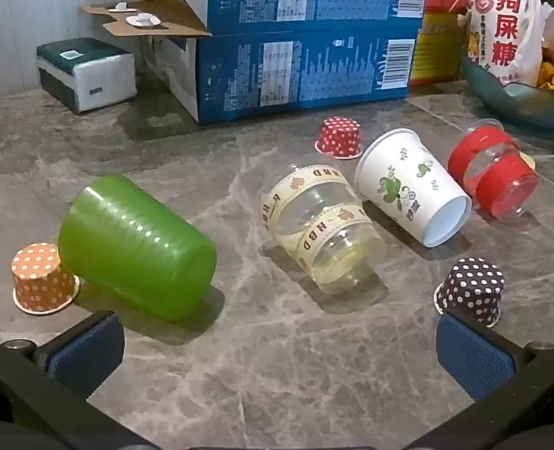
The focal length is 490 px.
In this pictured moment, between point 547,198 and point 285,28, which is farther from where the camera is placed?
point 285,28

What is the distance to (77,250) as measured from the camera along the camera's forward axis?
0.907ft

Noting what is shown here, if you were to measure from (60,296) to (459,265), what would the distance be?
0.870 feet

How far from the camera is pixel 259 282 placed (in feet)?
1.09

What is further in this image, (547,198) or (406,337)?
(547,198)

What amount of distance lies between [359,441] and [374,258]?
0.441 feet

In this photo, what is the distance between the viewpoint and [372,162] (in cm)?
37.7

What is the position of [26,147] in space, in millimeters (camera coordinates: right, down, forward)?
(-274, -83, 475)

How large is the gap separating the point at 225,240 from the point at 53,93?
39.0cm

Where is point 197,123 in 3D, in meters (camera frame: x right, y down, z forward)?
(-0.089, -0.113, 0.532)

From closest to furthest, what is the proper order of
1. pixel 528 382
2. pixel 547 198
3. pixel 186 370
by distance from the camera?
pixel 528 382, pixel 186 370, pixel 547 198

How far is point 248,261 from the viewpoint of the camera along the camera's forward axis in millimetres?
348

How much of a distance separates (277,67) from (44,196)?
29.1 cm

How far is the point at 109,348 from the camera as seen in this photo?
0.13 metres

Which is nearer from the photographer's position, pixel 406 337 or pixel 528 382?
pixel 528 382

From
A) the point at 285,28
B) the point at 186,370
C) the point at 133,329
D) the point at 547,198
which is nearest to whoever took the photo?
the point at 186,370

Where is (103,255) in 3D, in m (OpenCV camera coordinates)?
(-0.101, 0.018, 0.272)

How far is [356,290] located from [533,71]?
425 millimetres

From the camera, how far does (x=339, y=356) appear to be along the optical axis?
0.28 metres

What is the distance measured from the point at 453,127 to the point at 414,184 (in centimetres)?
27.0

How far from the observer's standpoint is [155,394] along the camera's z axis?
25.1 cm

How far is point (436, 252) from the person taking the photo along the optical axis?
36.9 cm

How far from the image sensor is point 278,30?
0.50 metres
